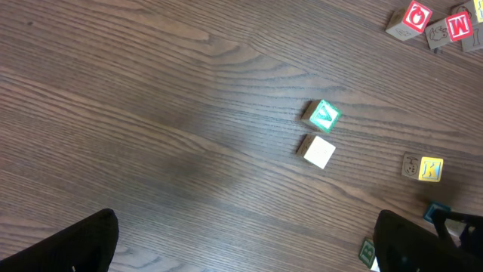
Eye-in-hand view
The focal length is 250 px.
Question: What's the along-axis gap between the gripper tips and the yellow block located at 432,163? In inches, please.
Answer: 7.4 inches

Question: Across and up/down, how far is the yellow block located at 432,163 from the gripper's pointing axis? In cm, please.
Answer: 23.7 centimeters right / 9.1 centimeters down

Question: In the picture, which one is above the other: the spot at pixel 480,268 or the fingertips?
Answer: the fingertips

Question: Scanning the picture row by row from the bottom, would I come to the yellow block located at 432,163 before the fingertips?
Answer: no

